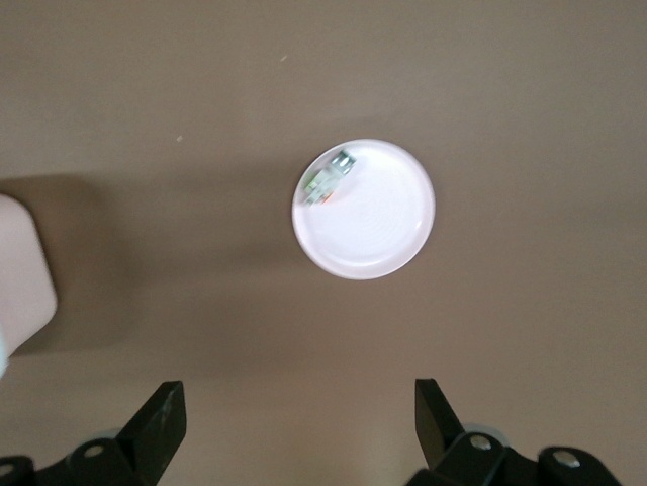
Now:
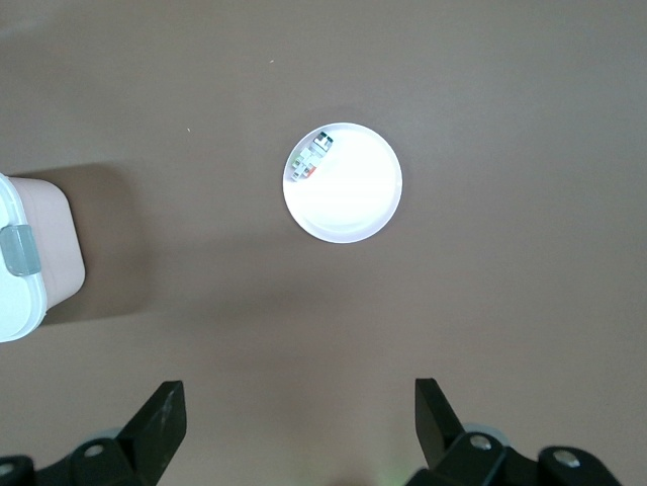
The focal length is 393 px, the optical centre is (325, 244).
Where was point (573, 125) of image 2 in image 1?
[636, 153]
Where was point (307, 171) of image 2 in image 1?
[323, 197]
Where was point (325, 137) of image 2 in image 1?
[345, 157]
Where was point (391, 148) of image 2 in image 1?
[423, 171]
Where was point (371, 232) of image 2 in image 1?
[394, 267]
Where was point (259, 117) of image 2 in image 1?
[266, 127]
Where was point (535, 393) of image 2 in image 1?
[556, 438]
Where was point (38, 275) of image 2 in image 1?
out of view
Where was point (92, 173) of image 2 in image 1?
[60, 185]
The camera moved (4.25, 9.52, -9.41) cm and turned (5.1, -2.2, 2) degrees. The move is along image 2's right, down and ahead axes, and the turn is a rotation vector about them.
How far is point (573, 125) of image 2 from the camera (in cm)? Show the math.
Match in image 1: (636, 153)
Lens distortion: small
With the camera's turn undone = (636, 153) rotated by (-5.1, 2.2, -2) degrees = (653, 176)
Parallax in x = 653 - 573 = 80 px
Pixels from centre = 653 - 325 = 328 px
Depth = (focal length * move right - pixels from centre * move ahead) / parallax = (393 * 4.25 - 328 * (-9.41)) / 80 = (1670.25 - (-3086.48)) / 80 = 4756.73 / 80 = 59.5 cm
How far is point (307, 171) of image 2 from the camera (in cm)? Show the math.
Match in image 1: (323, 197)
Lens distortion: small
With the camera's turn undone = (323, 197) rotated by (-5.1, 2.2, -2) degrees = (337, 232)
Parallax in y = 232 - 171 = 61 px
Pixels from centre = 232 - 244 = -12 px
Depth = (focal length * move down - pixels from centre * move ahead) / parallax = (393 * 9.52 - (-12) * (-9.41)) / 61 = (3741.36 - 112.92) / 61 = 3628.44 / 61 = 59.5 cm
